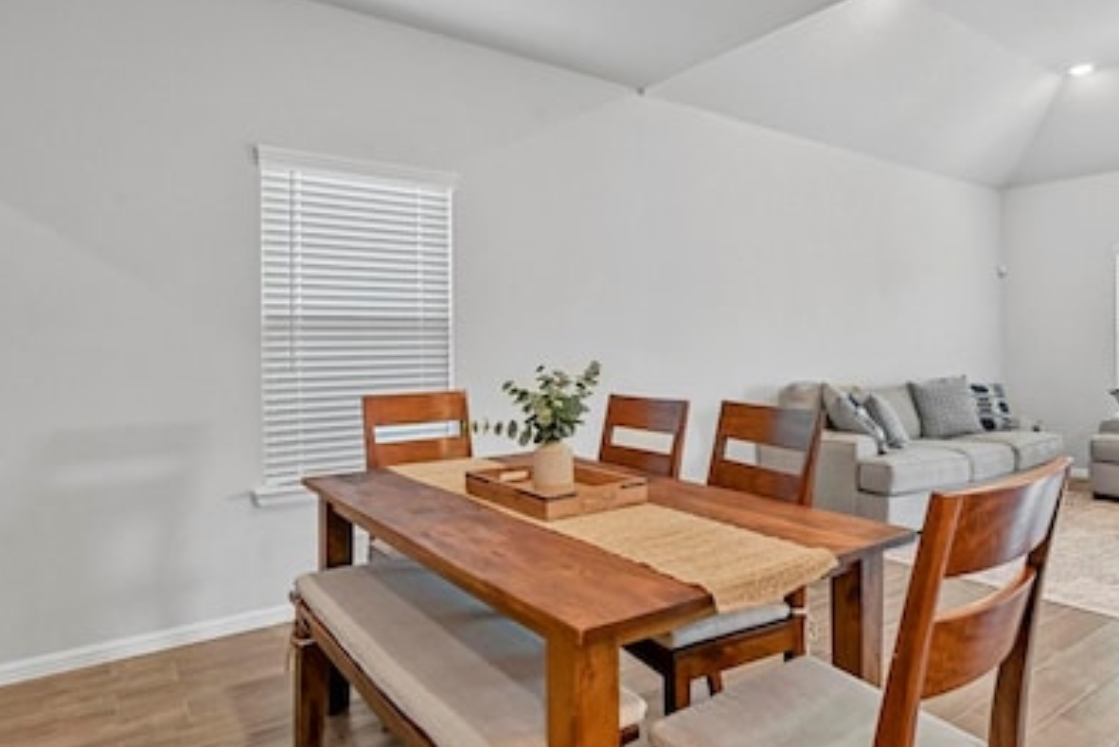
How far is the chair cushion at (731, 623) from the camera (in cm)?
189.5
